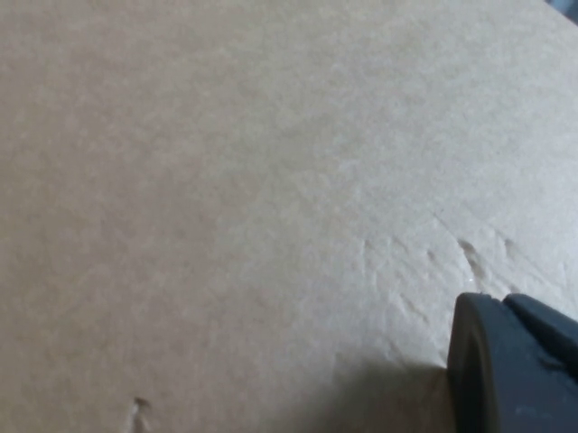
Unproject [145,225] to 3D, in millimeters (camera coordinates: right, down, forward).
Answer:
(-35, 1, 133)

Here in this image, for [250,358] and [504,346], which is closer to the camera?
[504,346]

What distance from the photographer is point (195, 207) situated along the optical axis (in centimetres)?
14.0

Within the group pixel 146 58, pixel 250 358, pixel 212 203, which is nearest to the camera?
pixel 250 358

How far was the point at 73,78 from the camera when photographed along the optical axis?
0.154 metres

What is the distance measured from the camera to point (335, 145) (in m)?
0.167

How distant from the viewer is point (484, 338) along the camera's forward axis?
96 mm

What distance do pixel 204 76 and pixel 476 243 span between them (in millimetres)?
95

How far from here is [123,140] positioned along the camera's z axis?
0.146m

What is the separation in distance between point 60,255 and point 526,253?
12.6 centimetres

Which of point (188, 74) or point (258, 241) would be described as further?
point (188, 74)

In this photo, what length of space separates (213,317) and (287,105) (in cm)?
7.7

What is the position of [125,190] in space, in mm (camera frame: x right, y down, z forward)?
(-41, -8, 138)

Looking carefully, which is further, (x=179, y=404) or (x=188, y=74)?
(x=188, y=74)

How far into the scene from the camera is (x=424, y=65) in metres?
0.203

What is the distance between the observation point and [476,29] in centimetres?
22.9

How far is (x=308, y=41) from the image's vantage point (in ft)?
0.634

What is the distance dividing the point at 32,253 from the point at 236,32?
102 millimetres

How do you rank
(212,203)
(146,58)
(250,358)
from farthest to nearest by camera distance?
(146,58), (212,203), (250,358)

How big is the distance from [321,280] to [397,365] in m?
0.027

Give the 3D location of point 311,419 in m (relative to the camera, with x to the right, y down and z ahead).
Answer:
(0.004, 0.042, 0.117)

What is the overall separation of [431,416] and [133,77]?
121 mm

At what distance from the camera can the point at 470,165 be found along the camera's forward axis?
0.177 meters
